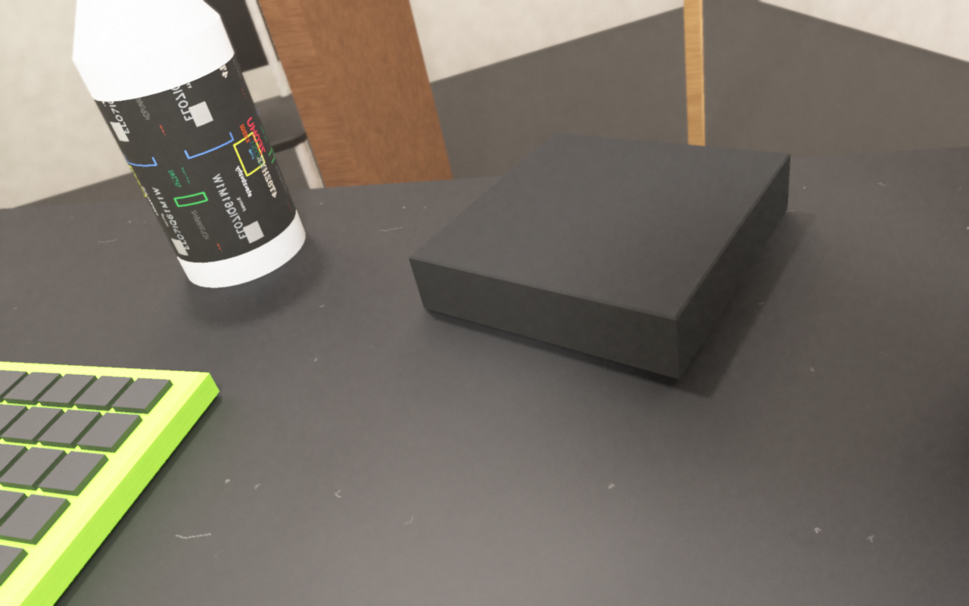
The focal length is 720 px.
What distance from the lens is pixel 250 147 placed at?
341 mm

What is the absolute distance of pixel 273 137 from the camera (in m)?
1.97

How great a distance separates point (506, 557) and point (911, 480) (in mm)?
115

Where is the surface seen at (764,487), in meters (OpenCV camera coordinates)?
(0.081, 0.053, 0.208)

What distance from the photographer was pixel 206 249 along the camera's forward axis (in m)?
0.35

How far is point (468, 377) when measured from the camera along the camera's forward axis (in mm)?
272

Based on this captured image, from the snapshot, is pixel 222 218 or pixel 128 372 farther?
pixel 222 218

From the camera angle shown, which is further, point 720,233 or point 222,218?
point 222,218

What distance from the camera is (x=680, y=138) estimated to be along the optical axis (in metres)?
2.51

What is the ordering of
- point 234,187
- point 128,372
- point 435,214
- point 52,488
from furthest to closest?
point 435,214 → point 234,187 → point 128,372 → point 52,488

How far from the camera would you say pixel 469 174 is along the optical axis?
2.61 m

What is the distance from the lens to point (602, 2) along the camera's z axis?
3.58 meters

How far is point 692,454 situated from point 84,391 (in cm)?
23.3

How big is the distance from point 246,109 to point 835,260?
26.7 centimetres

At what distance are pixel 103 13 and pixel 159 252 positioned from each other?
0.488 ft

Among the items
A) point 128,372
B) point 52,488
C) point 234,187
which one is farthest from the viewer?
point 234,187

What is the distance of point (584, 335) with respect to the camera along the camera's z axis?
26.3cm

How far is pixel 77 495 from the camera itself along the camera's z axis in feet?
0.79

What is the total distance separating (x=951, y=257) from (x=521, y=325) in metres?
0.17

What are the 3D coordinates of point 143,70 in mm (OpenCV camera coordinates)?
(-142, -97, 301)

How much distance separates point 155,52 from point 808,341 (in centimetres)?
28.0

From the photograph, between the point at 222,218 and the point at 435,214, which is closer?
the point at 222,218

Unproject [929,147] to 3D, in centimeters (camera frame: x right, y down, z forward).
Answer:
(132.3, -46.3, 214.3)
